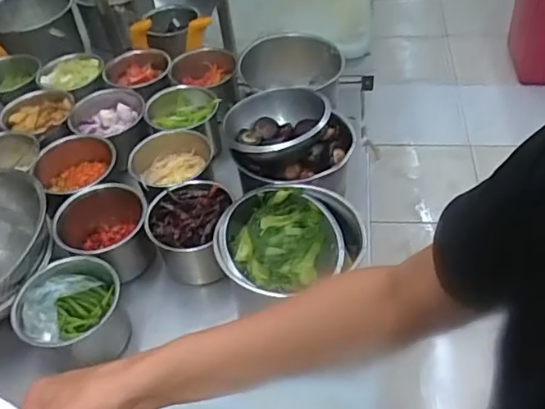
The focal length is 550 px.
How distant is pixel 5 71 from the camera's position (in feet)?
3.463

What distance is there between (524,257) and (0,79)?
3.463 ft

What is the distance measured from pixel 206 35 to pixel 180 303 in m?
0.526

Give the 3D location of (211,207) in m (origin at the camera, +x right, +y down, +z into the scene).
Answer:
(-0.081, 0.004, 0.740)

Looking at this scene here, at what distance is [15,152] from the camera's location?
2.843ft

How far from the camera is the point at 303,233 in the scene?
71.1 cm

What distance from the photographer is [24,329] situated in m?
0.643

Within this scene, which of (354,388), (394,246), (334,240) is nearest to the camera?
(354,388)

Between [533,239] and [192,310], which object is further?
[192,310]

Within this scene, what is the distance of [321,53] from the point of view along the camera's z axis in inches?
38.10

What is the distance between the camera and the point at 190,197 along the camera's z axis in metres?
0.756

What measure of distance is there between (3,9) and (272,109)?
0.622 m

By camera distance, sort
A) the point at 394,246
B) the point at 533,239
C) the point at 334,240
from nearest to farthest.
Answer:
1. the point at 533,239
2. the point at 334,240
3. the point at 394,246

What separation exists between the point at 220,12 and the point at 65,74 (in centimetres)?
29.8

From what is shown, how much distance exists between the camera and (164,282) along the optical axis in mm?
753

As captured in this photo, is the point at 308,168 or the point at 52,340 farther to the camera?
the point at 308,168

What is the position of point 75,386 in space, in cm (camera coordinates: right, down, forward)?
(-14.4, 13.4, 40.8)

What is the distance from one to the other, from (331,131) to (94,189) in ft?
1.116

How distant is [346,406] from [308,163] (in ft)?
1.081

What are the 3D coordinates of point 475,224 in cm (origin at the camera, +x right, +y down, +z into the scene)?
(12.9, 1.2, 34.4)

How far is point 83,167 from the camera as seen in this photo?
2.840 feet

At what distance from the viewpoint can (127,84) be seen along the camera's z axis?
3.211ft

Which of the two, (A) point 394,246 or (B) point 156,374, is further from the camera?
(A) point 394,246
